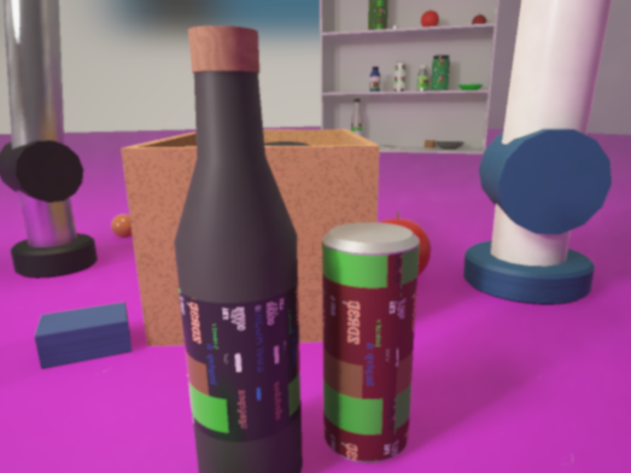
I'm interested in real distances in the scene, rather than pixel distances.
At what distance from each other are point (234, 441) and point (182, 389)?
0.131 meters

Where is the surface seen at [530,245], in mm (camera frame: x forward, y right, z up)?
(500, 229, -10)

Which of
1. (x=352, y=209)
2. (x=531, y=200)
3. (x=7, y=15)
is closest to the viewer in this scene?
(x=352, y=209)

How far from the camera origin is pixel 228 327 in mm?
216

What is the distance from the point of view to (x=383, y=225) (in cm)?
27.2

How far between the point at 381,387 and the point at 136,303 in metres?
0.341

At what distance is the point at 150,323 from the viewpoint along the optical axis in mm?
408

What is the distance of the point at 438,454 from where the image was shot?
0.277m

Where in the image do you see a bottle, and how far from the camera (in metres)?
(238, 284), 0.211 metres

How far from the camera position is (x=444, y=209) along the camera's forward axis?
95.9 cm

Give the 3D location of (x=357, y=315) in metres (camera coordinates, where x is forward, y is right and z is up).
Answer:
(0.243, 0.022, -0.041)

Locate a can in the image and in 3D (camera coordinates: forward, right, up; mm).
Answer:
(368,338), at (245, 28, -53)

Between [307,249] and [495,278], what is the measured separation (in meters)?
0.229

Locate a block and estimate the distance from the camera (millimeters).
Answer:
[82, 334], 384 millimeters

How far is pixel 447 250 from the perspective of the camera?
2.239 ft

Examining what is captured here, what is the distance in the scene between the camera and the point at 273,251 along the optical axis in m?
0.215

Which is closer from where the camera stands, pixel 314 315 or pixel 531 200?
pixel 314 315

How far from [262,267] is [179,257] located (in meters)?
0.040

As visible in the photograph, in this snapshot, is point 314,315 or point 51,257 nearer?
point 314,315

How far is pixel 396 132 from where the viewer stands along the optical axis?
2.392 metres
